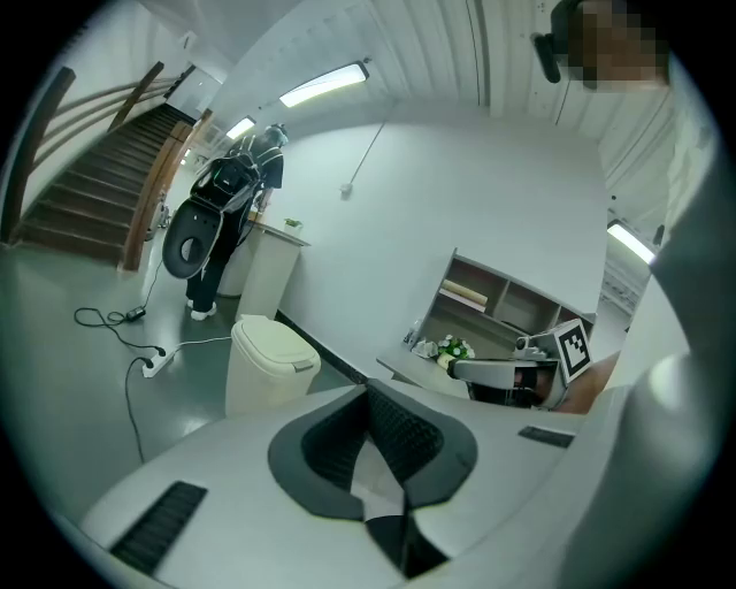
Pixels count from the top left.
The spot at [336, 366] — depth? Measure in millimetres. No need to be exact.
Answer: 1264 mm
How far from the spot at [289, 186] is the spot at [336, 366]? Measure in millimetres. No need to be exact.
Answer: 2074 mm
What's the distance between the spot at [449, 212] and the spot at [497, 155]? Measure in millimetres. No need to be exact.
Answer: 649 mm
